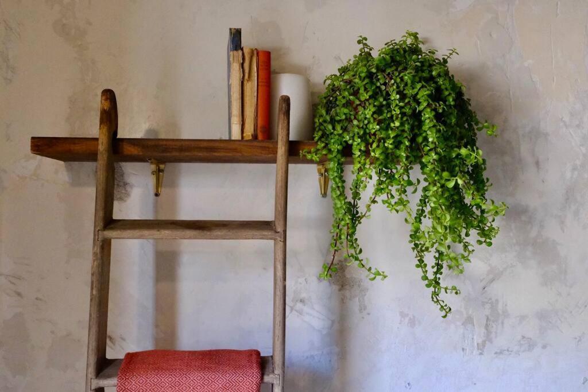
Along its longest axis, how long is the white cylindrical container?
Options: 144 mm | 269 mm
144 mm
The hanging succulent plant seen at (399, 142) — real length?
Options: 557 mm | 1140 mm
557 mm
Please tell me the depth of the white cylindrical container as seen from the camera.
Options: 1288 mm | 638 mm
1288 mm
Say how far the hanging succulent plant seen at (399, 142) is from the book seen at (235, 83).
Options: 350 mm | 541 mm | 1291 mm | 836 mm
350 mm
The hanging succulent plant seen at (399, 142): how wide?
Options: 332 mm | 158 mm
332 mm
Can the hand, opened 40 mm, get around the white cylindrical container?
Options: No | Yes
No
Tell me how long the book seen at (235, 83) is, end to end.
Options: 317 mm | 221 mm
221 mm
what length is the wooden ladder step seen at (190, 229)
Options: 643 mm | 339 mm
339 mm
